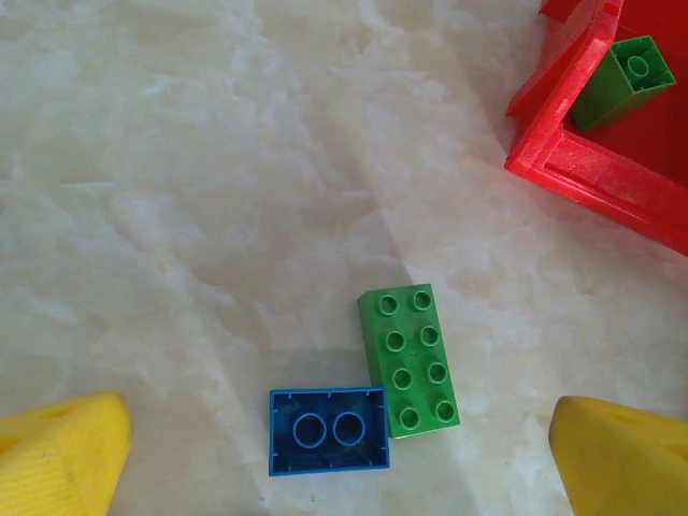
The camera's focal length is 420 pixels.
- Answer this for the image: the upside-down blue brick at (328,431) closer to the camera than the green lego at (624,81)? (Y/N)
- Y
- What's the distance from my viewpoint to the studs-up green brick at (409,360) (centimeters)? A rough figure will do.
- ~18 centimeters
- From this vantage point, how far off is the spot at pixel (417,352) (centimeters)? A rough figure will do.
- ~19 centimeters
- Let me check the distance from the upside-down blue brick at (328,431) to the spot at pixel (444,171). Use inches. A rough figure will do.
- ~6 inches
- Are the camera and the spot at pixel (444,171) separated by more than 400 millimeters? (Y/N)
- N
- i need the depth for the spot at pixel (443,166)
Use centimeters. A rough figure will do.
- ~24 centimeters
